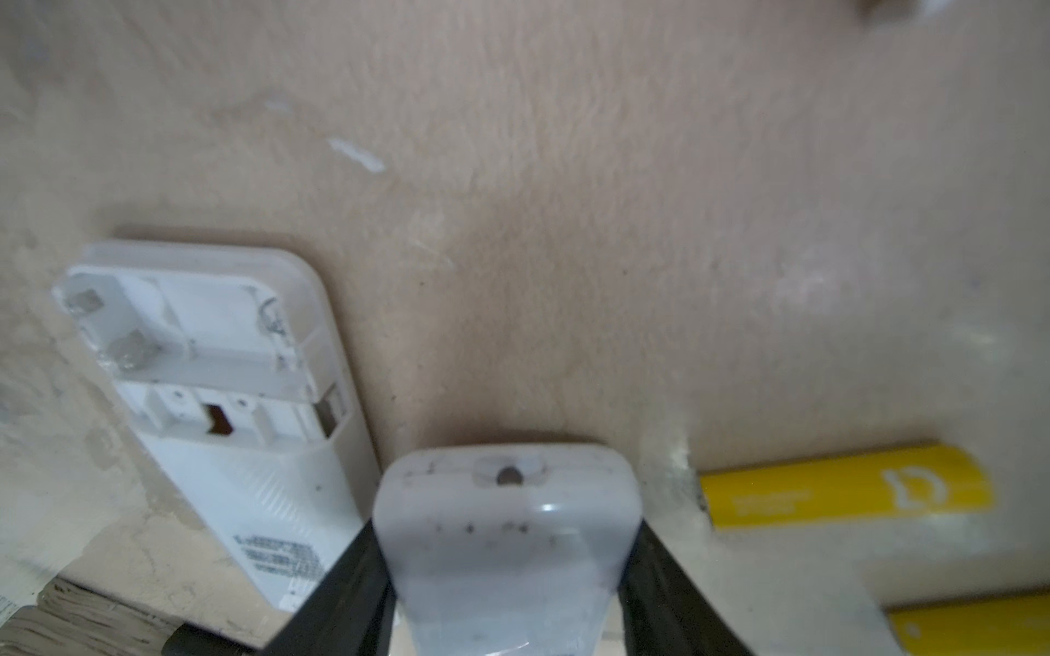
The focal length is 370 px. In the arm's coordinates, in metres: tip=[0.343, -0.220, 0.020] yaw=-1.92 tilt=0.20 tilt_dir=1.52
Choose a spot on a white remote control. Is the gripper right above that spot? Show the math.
White remote control: at (506, 511)
Where the gripper would land: (500, 528)
Error right in the picture ~ 0.003 m
Error up in the picture ~ 0.029 m
Picture right, in the arm's axes = (cos(yaw), sin(yaw)) = (cos(-1.92), sin(-1.92)) = (-0.342, -0.940)
Picture up, in the arm's axes = (-sin(yaw), cos(yaw)) = (0.940, -0.342)
Move = error right * picture right + error up * picture up = 0.003 * (-0.342, -0.940) + 0.029 * (0.940, -0.342) = (0.026, -0.013) m
Target = tip + move = (0.343, -0.220) + (0.026, -0.013) = (0.369, -0.233) m
Distance to move = sqrt(0.026**2 + (-0.013)**2) = 0.029 m
Lined up (within 0.02 m)? 0.029 >= 0.02, so no
